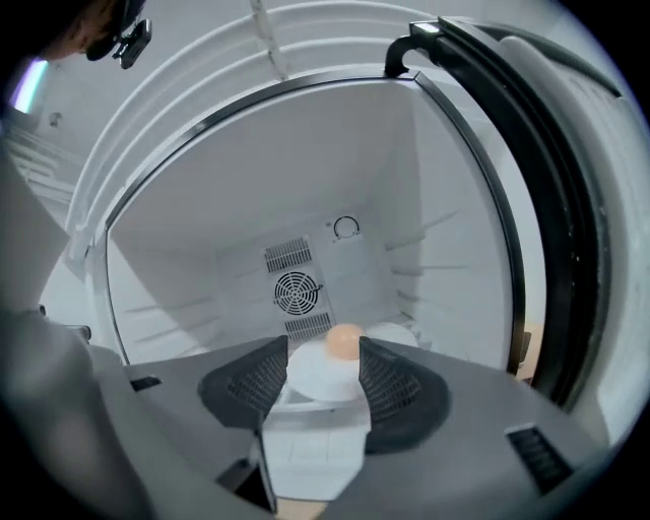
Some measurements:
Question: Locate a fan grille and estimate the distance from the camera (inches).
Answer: (296, 293), 11 in

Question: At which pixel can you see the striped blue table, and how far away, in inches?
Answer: not in view

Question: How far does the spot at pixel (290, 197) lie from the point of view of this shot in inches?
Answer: 8 in

